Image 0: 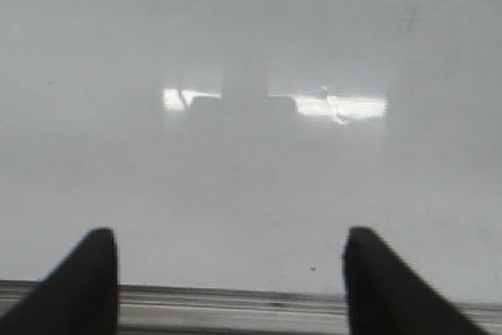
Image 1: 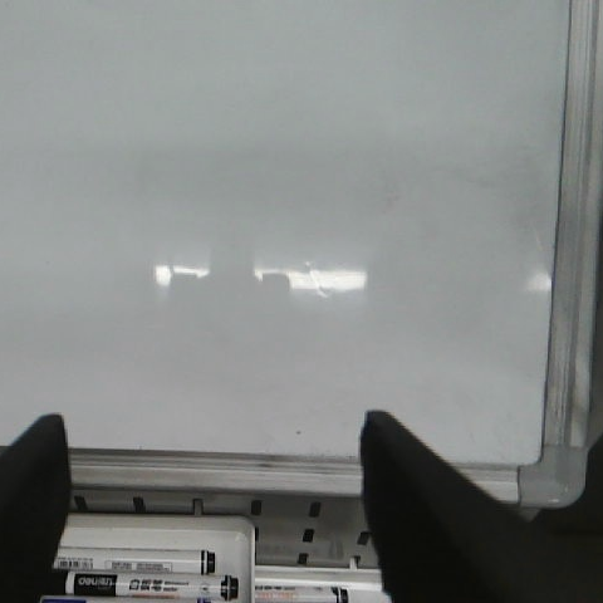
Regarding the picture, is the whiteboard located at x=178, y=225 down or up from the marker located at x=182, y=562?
Up.

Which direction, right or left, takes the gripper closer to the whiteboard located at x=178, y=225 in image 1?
Left.

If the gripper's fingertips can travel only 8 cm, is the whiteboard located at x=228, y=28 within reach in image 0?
Nope.

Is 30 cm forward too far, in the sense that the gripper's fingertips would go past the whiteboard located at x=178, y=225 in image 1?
Yep.

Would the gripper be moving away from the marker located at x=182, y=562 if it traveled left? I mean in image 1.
Nope.

